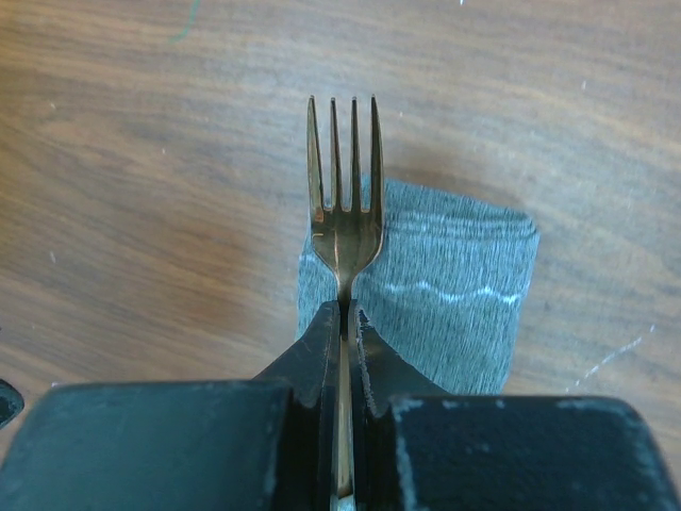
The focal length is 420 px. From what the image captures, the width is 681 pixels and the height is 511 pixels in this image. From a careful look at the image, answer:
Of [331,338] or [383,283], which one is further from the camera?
[383,283]

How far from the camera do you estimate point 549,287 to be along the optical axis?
0.584 ft

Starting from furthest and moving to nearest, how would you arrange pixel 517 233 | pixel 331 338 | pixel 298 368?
pixel 517 233 → pixel 331 338 → pixel 298 368

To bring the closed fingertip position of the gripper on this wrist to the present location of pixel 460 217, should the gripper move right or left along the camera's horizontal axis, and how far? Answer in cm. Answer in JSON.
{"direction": "right", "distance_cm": 4.2}

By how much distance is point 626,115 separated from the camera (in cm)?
16.0

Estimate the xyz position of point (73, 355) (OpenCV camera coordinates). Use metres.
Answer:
(-0.157, 0.053, 0.237)

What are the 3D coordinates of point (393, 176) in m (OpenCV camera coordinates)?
(0.019, -0.037, 0.182)

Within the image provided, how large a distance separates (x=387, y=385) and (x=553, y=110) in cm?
14.1

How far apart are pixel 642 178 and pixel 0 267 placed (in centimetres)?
32.4

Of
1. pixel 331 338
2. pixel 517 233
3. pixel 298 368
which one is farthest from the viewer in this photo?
pixel 517 233

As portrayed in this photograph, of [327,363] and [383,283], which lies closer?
[327,363]

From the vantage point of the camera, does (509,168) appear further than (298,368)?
Yes

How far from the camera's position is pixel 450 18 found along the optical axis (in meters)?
0.166

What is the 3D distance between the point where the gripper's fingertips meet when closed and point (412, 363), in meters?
0.035

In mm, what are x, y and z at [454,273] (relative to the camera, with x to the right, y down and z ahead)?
(37, 4, 146)

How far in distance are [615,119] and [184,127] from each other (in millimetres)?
185

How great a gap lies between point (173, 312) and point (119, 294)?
1.30 inches

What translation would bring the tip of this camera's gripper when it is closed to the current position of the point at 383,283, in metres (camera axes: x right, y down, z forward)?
(0.014, -0.010, 0.001)

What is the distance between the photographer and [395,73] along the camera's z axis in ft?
0.571

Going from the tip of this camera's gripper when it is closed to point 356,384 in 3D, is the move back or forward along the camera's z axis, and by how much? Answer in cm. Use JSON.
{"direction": "back", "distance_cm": 6.9}

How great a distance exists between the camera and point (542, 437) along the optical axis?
0.031 meters

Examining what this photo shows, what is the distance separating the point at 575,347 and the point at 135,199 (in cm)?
21.9

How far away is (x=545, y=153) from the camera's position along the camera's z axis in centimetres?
16.8

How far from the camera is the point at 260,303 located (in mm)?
207

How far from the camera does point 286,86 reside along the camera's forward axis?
0.184 meters

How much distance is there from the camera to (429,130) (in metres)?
0.176
